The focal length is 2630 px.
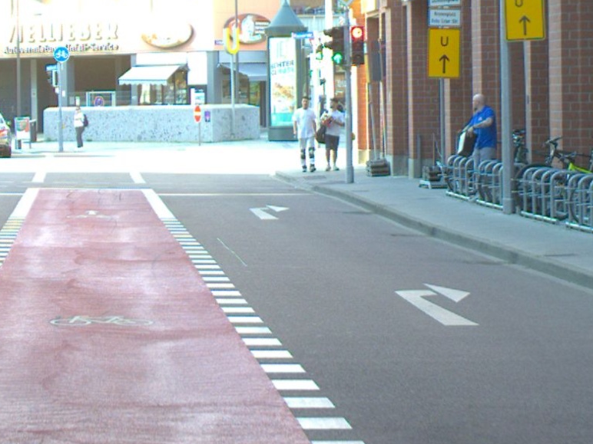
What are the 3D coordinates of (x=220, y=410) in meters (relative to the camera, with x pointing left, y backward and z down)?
(0.41, -14.00, 1.00)

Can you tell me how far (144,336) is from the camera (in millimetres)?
18557

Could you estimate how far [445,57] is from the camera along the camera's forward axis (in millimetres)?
54062

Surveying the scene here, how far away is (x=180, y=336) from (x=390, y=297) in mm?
4074

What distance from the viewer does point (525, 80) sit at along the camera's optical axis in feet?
146

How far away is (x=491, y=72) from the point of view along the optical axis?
4832cm

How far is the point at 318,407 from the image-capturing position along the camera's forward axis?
46.7 ft

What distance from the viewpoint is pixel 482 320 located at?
1991cm

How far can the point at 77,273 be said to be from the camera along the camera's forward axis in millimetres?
24955

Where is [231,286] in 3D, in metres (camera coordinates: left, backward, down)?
(0.59, -23.76, 0.58)

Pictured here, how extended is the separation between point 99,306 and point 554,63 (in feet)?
69.0

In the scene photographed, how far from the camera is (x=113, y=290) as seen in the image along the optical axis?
75.2ft

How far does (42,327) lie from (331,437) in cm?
670

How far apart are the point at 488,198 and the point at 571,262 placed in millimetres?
13178

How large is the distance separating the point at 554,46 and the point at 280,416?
28017 mm

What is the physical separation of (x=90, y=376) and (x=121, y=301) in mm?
5960

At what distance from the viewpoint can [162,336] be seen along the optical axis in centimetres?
1854

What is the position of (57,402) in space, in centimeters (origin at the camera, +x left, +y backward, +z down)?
(130, -1434, 98)
